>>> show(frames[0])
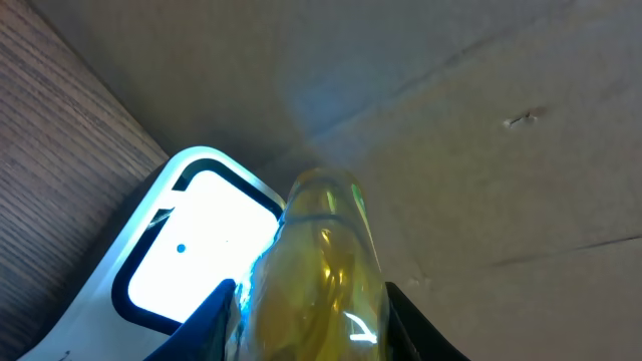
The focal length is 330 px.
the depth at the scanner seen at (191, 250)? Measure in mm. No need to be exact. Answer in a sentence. The estimated depth of the scanner seen at (191, 250) from the camera is 159 millimeters.
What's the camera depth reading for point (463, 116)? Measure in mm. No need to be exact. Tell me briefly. Point (463, 116) has a depth from the camera of 177 millimeters.
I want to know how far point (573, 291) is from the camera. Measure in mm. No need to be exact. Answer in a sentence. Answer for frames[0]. Seen from the camera, point (573, 291) lies at a depth of 216 millimeters.
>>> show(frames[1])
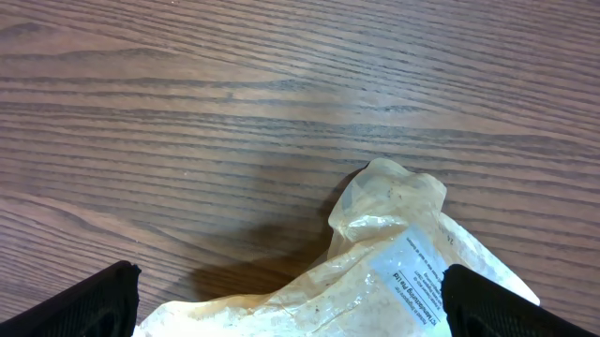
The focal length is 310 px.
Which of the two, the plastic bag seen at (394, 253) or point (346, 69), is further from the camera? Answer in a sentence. Comparing the plastic bag seen at (394, 253) with point (346, 69), the object at greater depth is point (346, 69).
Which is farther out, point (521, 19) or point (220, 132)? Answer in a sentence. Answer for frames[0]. Ranking point (521, 19) and point (220, 132) by depth, the farther comes out as point (220, 132).
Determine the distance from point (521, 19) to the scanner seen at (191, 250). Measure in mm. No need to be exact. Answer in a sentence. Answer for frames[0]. The scanner seen at (191, 250) lies at a distance from point (521, 19) of about 187 millimeters.
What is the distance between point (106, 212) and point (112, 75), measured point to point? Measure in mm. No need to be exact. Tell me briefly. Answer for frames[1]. The distance from point (106, 212) to point (112, 75) is 96 millimeters.
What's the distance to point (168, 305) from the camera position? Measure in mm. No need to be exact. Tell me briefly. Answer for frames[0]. Looking through the camera, point (168, 305) is about 147 millimeters away.
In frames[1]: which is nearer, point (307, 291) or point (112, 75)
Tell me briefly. Depth-wise, of point (307, 291) and point (112, 75), the nearer is point (307, 291).
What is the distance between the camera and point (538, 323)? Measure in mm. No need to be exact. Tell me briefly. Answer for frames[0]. Point (538, 323) is at a depth of 240 millimeters.
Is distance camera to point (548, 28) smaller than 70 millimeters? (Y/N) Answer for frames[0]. N
